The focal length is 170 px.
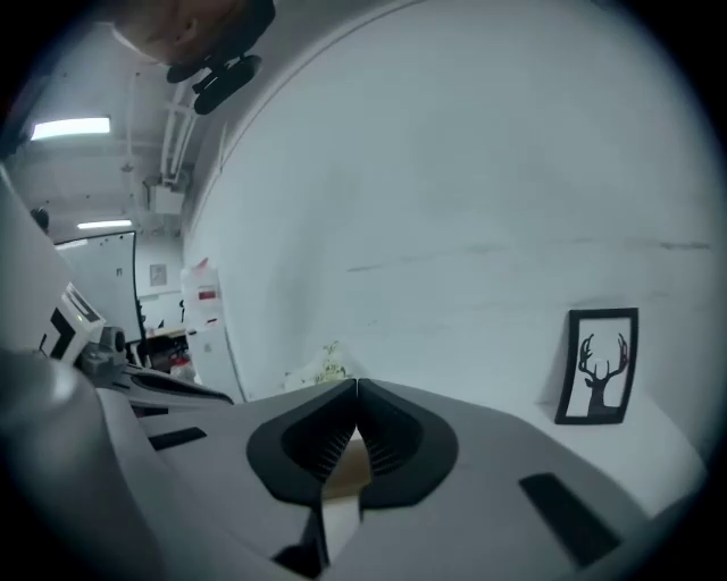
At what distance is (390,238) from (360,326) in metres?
0.225

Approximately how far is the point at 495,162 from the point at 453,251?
202 mm

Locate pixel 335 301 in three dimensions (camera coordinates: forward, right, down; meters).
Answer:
(0.466, -0.075, 0.028)

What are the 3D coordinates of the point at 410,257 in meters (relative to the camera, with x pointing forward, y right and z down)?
(0.351, 0.101, -0.072)

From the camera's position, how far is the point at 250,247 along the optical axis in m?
0.712

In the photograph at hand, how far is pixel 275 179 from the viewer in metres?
0.578

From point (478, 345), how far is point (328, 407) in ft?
1.076

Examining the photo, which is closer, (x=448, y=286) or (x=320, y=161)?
(x=448, y=286)

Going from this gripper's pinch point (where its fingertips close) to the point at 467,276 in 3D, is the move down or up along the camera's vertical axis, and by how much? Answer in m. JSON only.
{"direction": "up", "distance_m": 0.081}

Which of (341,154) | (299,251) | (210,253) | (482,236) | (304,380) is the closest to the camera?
(482,236)

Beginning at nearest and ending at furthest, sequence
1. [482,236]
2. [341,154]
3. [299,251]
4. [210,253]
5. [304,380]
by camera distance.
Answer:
[482,236], [304,380], [341,154], [299,251], [210,253]

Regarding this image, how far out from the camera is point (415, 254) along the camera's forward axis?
345mm

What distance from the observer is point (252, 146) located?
2.245ft

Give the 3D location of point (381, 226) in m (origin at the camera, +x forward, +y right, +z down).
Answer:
(0.378, 0.042, -0.149)

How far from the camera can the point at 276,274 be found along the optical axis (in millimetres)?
604

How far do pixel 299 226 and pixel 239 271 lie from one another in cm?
54.5

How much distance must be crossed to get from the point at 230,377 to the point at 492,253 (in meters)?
1.519

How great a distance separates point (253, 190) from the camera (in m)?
0.676

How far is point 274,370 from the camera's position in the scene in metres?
0.698

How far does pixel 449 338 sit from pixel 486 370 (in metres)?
0.102

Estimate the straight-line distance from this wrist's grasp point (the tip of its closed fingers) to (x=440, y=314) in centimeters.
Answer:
27.7

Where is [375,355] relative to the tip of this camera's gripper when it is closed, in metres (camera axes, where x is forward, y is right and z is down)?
(0.310, 0.039, 0.110)

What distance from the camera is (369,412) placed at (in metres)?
0.088

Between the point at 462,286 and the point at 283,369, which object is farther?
the point at 283,369

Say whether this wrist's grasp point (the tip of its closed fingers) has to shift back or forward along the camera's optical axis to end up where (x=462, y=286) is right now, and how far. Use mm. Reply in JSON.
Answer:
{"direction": "forward", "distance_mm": 196}

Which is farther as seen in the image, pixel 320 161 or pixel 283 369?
pixel 283 369

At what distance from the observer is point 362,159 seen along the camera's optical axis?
0.379m
